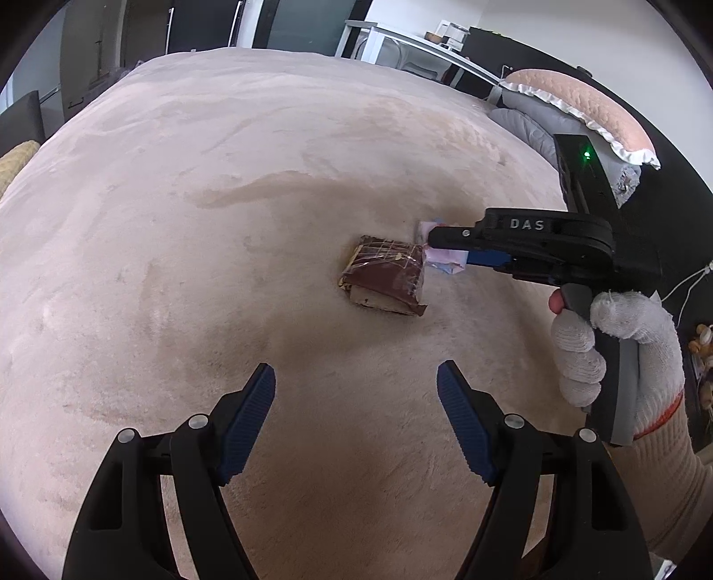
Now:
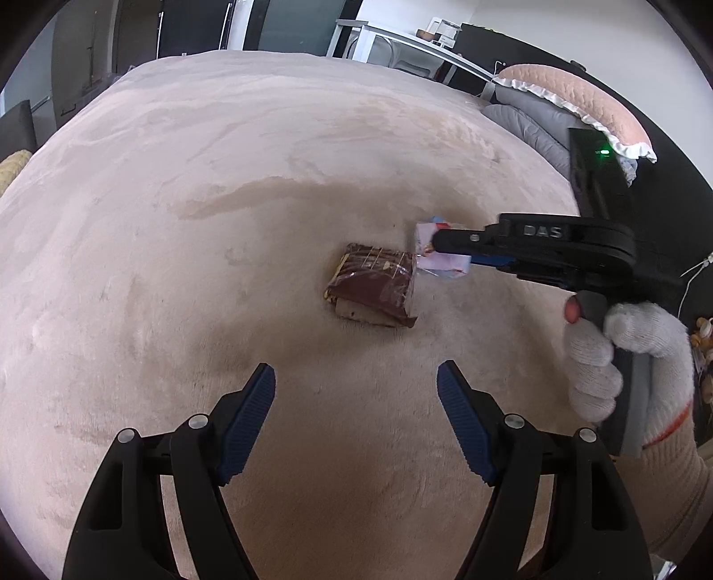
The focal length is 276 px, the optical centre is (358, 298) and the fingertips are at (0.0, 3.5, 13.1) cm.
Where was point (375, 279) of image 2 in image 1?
[388, 268]
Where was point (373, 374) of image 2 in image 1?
[384, 359]
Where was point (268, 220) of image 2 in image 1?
[284, 212]
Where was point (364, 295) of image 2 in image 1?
[378, 283]
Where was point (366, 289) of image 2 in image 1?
[379, 278]
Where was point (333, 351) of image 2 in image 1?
[346, 337]
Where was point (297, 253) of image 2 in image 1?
[312, 243]
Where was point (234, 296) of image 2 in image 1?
[251, 281]
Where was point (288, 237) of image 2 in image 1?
[304, 228]
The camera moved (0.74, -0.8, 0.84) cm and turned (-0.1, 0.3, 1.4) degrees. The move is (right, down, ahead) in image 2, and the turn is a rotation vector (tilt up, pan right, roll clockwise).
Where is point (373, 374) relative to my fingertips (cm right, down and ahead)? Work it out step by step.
In image 1: (384, 359)
Lens distortion: too large to triangulate
Estimated depth: about 15.4 cm
Right of the camera: about 0.9 cm
Down from the camera: about 4.4 cm
From the fingertips = (right, down, depth) - fingertips = (0.9, 4.4, 15.4) - (0.0, 3.5, 13.1) = (0.9, 0.9, 2.3) cm
Between the fingers? no
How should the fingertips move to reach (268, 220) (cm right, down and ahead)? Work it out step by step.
In image 1: (284, 212)
Lens distortion: too large to triangulate
Estimated depth: about 19.6 cm
Right of the camera: about -6.8 cm
Down from the camera: about -5.9 cm
From the fingertips = (right, down, depth) - fingertips = (-6.8, -5.9, 19.6) - (0.0, 3.5, 13.1) = (-6.8, -9.4, 6.5) cm
Between the fingers? no
